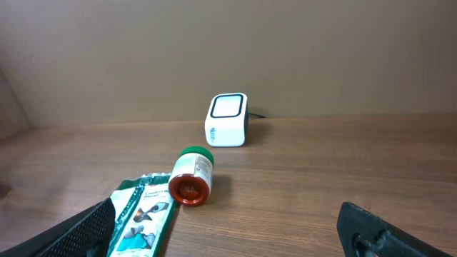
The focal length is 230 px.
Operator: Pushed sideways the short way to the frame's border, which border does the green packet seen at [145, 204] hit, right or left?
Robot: left
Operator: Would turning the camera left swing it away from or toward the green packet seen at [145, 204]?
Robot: toward
